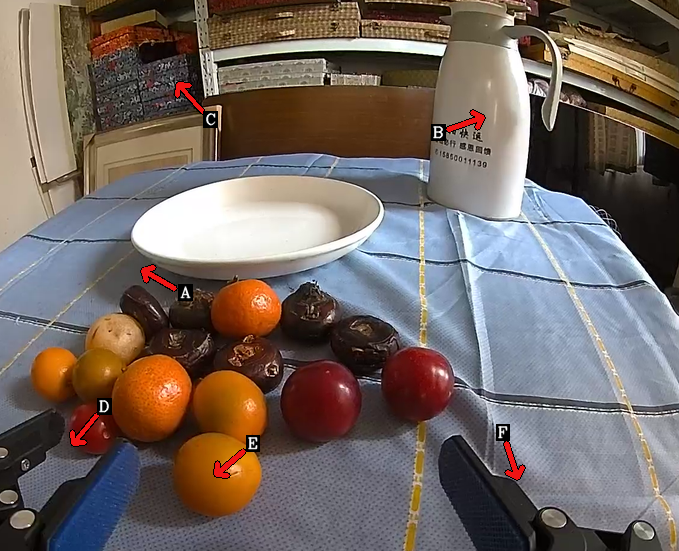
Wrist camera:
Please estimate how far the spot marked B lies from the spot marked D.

Looks like 20.0 in.

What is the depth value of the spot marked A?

About 13.1 in.

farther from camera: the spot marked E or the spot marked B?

That's the spot marked B.

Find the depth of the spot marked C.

49.5 in from the camera.

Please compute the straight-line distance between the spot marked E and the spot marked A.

roughly 10.6 in

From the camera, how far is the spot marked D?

Its depth is about 6.1 in.

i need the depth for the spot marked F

I'd estimate 5.9 in.

